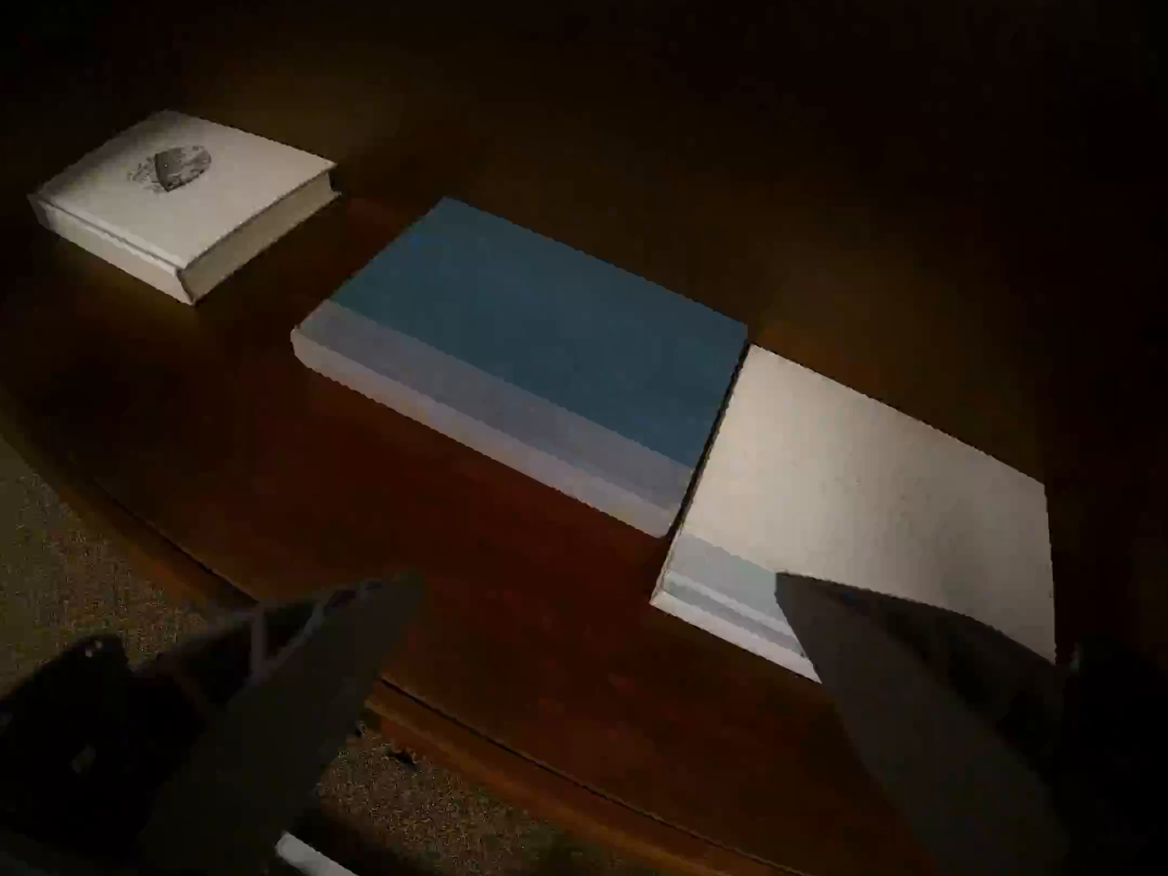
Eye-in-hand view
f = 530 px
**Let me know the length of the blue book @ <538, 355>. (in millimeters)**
239 millimeters

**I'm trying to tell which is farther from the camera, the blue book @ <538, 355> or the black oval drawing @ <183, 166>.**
the black oval drawing

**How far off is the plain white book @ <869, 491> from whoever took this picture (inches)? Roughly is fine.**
12 inches

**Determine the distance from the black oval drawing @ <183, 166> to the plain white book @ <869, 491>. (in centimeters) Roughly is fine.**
56 centimeters

